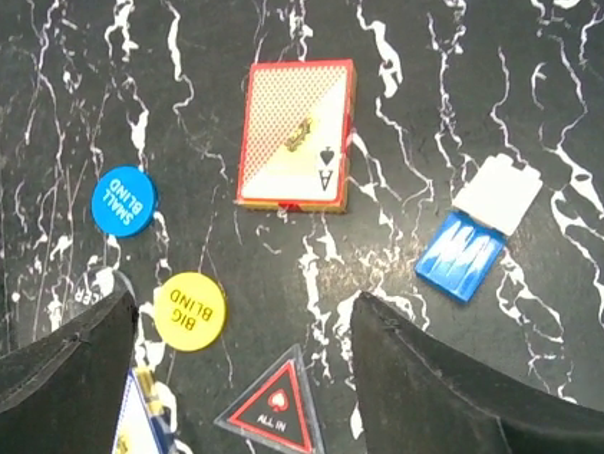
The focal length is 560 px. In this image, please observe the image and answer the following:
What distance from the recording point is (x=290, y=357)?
34.3 cm

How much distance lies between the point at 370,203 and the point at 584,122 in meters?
0.13

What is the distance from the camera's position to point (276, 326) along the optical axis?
1.157 ft

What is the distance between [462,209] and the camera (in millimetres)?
295

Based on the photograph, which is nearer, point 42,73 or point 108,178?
point 108,178

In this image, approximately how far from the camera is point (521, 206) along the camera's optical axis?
304 mm

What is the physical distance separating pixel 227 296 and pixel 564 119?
0.23m

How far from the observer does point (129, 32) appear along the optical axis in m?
0.41

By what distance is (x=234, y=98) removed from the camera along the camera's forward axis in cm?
38.5

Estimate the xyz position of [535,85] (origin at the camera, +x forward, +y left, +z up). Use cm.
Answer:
(34.1, -13.5, 8.2)

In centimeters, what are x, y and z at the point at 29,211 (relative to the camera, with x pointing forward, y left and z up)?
(41.0, 20.8, 1.2)

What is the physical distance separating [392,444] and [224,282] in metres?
0.27

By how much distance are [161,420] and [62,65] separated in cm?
27.9

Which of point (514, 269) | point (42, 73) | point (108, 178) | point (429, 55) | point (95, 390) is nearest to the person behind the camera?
point (95, 390)

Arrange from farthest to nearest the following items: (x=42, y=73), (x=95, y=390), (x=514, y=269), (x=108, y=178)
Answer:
(x=42, y=73) > (x=108, y=178) > (x=514, y=269) > (x=95, y=390)

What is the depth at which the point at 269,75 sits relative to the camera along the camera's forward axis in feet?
1.17

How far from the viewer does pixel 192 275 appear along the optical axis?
36.6 centimetres

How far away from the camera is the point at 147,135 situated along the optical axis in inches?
15.60

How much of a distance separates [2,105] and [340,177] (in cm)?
29.0

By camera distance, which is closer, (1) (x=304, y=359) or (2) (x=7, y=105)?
(1) (x=304, y=359)

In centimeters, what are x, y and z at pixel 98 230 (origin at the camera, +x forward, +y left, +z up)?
(39.4, 14.7, -0.3)

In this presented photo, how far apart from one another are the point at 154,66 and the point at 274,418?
25.9cm
